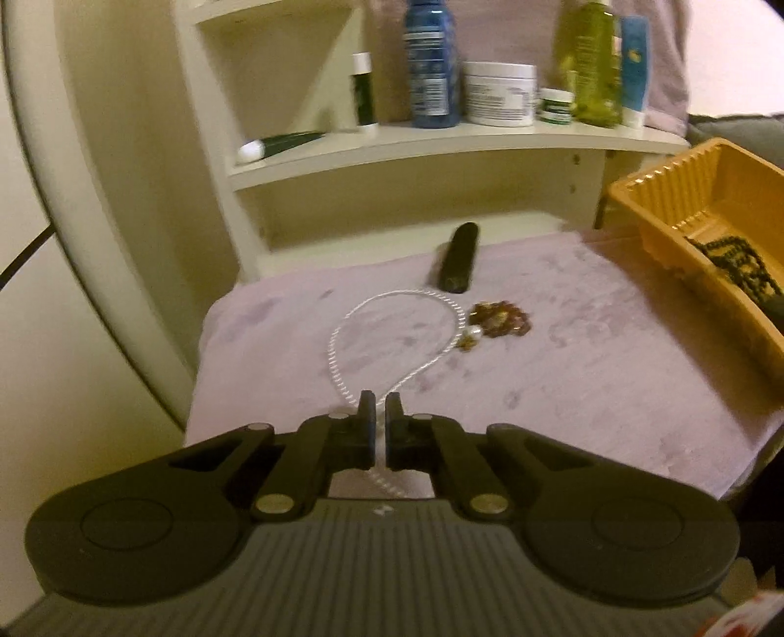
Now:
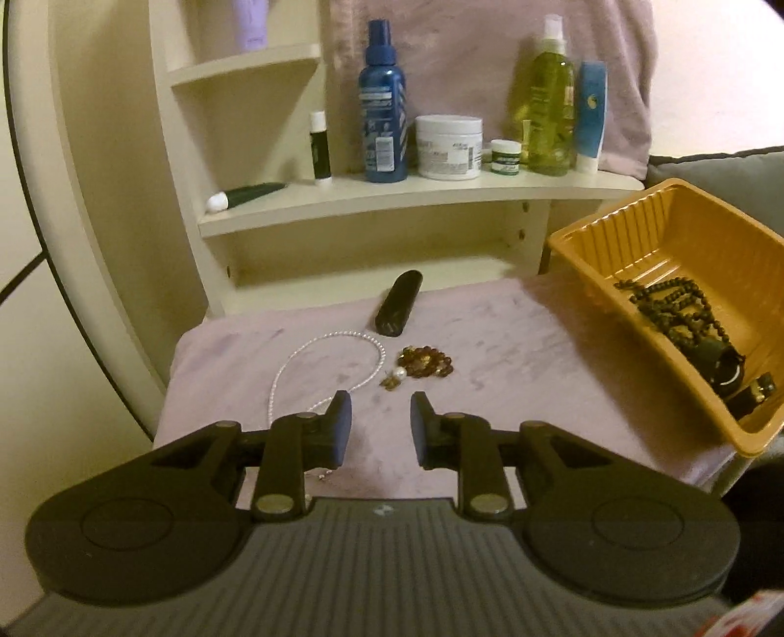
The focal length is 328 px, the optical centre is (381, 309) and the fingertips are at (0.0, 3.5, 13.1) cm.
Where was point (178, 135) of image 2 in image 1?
[203, 79]
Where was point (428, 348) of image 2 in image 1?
[504, 303]
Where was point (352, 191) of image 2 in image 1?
[401, 137]
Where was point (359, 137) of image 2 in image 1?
[405, 82]
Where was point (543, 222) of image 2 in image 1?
[598, 173]
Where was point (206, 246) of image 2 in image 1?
[238, 200]
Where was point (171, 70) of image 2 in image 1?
[194, 7]
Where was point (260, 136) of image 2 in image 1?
[294, 82]
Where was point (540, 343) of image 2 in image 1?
[612, 298]
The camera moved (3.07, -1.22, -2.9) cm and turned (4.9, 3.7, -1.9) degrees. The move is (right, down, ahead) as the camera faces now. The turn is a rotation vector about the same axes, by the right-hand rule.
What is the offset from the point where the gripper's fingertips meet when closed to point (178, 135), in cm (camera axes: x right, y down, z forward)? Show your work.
Same point in image 1: (203, 79)
Lens distortion: too large to triangulate
Estimated depth ≈ 18.3 cm
Right of the camera ≈ -15.1 cm
Down from the camera ≈ -12.9 cm
Offset = (right, down, depth) - fingertips = (-15.1, -12.9, 18.3) - (0.0, 3.5, 13.1) = (-15.1, -16.4, 5.2) cm
Between the fingers? no
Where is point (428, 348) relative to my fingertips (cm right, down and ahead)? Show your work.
Same point in image 1: (504, 303)
Lens distortion: too large to triangulate
Estimated depth ≈ 23.0 cm
Right of the camera = (x - centre x) * depth / focal length = (428 - 381) * 23.0 / 328 = 3.3 cm
Down from the camera = (y - centre y) * depth / focal length = (348 - 309) * 23.0 / 328 = 2.7 cm
Offset = (right, down, depth) - fingertips = (3.3, 2.7, 23.0) - (0.0, 3.5, 13.1) = (3.3, -0.8, 9.9) cm
Between the fingers? no
